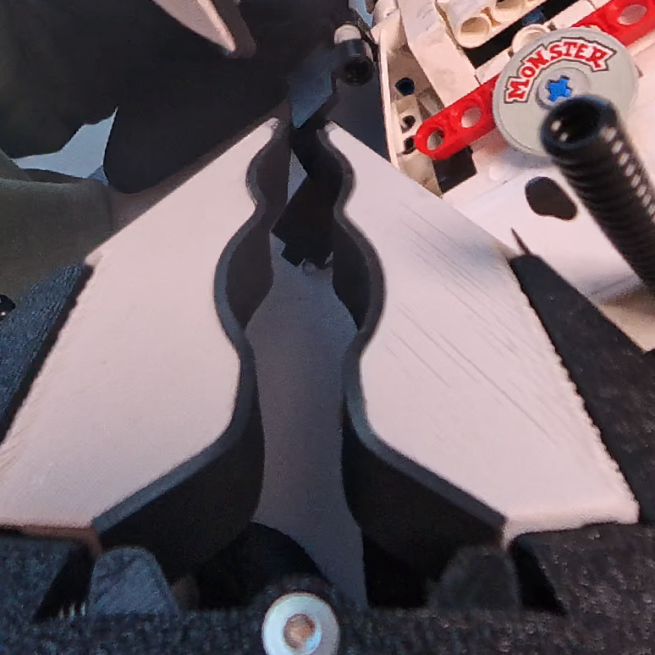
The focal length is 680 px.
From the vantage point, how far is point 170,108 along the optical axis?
1.198ft

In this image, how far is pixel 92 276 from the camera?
92 millimetres

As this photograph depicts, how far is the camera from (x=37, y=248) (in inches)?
13.16

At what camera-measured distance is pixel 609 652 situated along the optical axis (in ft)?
0.188

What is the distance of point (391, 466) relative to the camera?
2.88 inches

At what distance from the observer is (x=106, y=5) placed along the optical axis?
346 mm

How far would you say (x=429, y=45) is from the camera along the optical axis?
5.13 inches

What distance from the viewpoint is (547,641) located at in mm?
58
